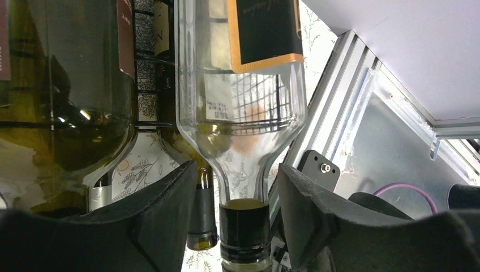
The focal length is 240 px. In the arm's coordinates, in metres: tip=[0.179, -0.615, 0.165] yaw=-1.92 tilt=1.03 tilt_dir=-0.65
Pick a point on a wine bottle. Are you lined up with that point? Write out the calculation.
Wine bottle: at (69, 114)
Going straight down, the gripper lands at: (237, 169)
Gap right in the picture ≈ -0.084 m
Gap up in the picture ≈ 0.024 m
Picture right, in the arm's axes = (cos(yaw), sin(yaw)) = (cos(-1.92), sin(-1.92)) = (-0.342, -0.940)
Picture up, in the arm's axes = (-sin(yaw), cos(yaw)) = (0.940, -0.342)
Move = gap right × picture right + gap up × picture up = -0.084 × (-0.342, -0.940) + 0.024 × (0.940, -0.342) = (0.051, 0.071) m
New position = tip + move = (0.179, -0.615) + (0.051, 0.071) = (0.230, -0.544) m
Distance to move = √(0.051² + 0.071²) = 0.087 m
Lined up (within 0.02 m)? 0.087 ≥ 0.02, so no
